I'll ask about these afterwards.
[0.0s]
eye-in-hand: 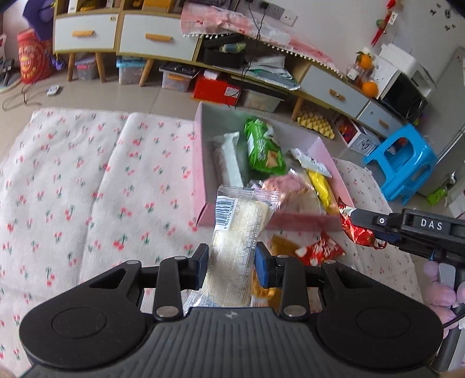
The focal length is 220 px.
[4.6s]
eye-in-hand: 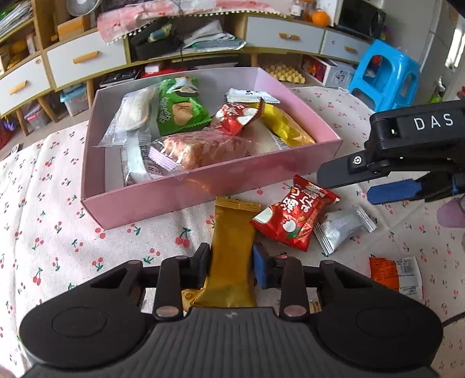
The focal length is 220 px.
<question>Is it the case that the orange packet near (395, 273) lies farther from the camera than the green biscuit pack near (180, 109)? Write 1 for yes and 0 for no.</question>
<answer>0</answer>
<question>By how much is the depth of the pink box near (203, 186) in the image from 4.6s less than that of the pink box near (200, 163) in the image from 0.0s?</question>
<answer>0.081m.</answer>
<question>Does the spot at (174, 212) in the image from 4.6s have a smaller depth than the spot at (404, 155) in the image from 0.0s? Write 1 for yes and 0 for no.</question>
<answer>1</answer>
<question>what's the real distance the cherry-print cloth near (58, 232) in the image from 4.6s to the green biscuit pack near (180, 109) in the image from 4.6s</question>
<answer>Roughly 0.178m.</answer>
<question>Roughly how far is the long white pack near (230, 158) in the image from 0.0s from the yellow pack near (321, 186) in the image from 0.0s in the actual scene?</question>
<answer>Roughly 0.152m.</answer>
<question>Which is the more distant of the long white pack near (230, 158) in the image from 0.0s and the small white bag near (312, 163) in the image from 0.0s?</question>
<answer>The small white bag.</answer>
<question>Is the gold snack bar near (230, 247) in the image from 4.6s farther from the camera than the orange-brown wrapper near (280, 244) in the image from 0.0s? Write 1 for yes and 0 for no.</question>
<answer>0</answer>
